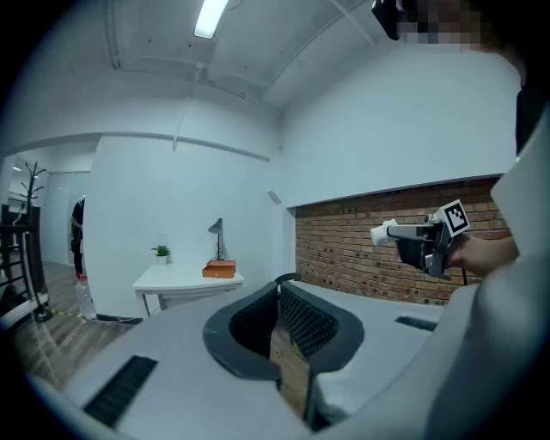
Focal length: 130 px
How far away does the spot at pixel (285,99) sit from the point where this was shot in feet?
5.5 ft
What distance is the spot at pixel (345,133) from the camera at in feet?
3.5 ft
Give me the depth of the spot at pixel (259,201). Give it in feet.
5.7 ft
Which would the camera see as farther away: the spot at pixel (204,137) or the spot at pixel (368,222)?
the spot at pixel (204,137)
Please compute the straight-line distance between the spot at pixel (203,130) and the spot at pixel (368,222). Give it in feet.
6.8 ft
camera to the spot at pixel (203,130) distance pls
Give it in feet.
4.2 ft
